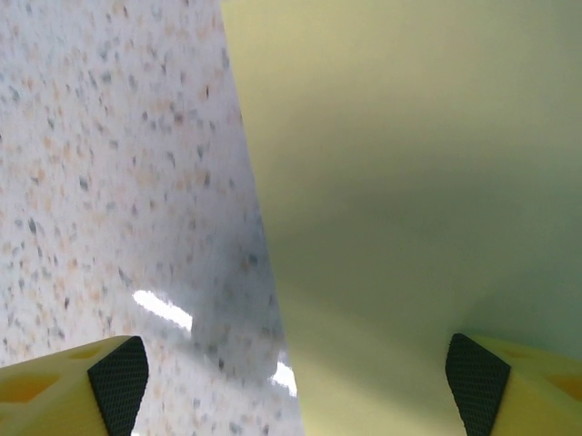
Question: Alignment to the yellow paper at (413, 126), two components please: lateral and vertical.
Answer: 1.2 inches to the right / 2.1 inches up.

Question: How far to go forward till I'm level with the yellow paper at (413, 126)?
Answer: 1.1 inches.

